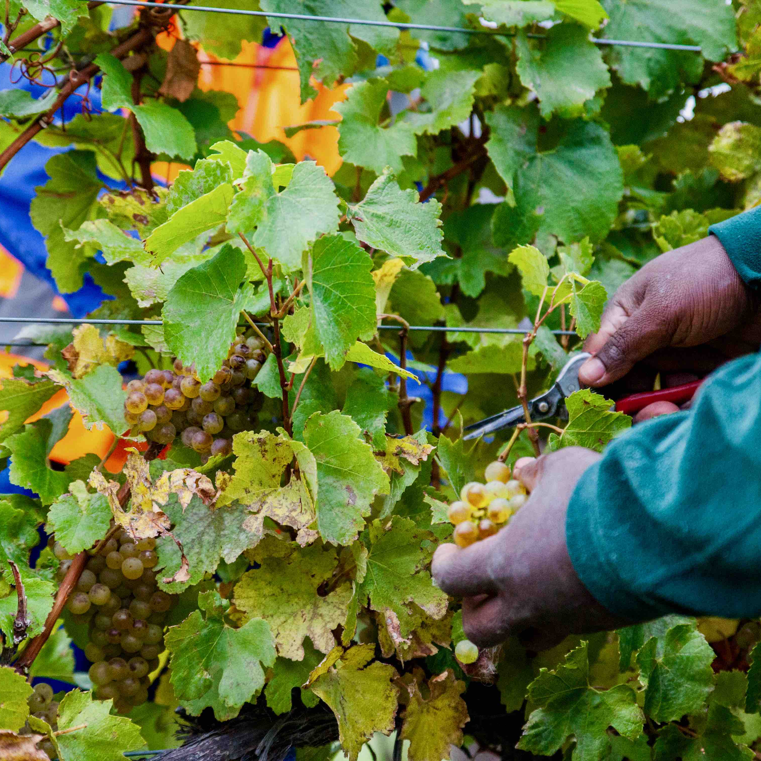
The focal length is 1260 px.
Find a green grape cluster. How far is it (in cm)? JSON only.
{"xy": [121, 617], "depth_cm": 91.2}
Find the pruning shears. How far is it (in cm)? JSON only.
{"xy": [567, 388], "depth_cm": 91.2}
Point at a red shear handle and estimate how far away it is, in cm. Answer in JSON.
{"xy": [657, 396], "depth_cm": 88.2}
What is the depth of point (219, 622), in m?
0.855
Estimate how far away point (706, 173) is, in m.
1.211
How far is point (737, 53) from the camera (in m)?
1.193
